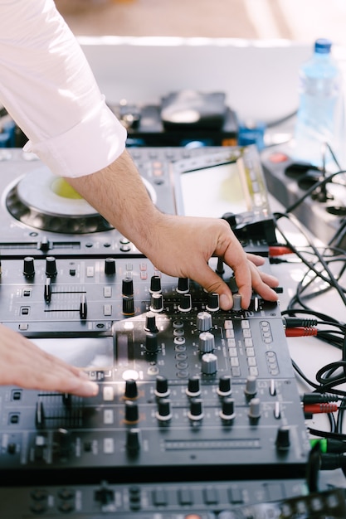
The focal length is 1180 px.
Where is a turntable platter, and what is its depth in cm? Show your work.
Position in the image: (54, 204)
Edges: (9, 192), (152, 197)
Span in pixels = √((152 - 9)² + (197 - 192)²) = 143 px
Actual span ≈ 20.6 cm
Distance = focal length · actual span / span in pixels = 1180 · 20.6 / 143 = 170.0 cm
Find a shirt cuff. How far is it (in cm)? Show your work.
Position in the image: (81, 144)
Edges: (43, 162), (124, 128)
Span in pixels = √((124 - 43)² + (162 - 128)²) = 88 px
Actual span ≈ 11.7 cm
Distance = focal length · actual span / span in pixels = 1180 · 11.7 / 88 = 156.9 cm
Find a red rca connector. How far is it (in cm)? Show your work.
Position in the image: (300, 332)
Edges: (285, 332), (317, 331)
Span in pixels = √((317 - 285)² + (332 - 331)²) = 32 px
Actual span ≈ 4.3 cm
Distance = focal length · actual span / span in pixels = 1180 · 4.3 / 32 = 158.6 cm
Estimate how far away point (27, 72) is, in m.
1.553
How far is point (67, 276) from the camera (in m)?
1.555
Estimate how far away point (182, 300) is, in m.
1.510
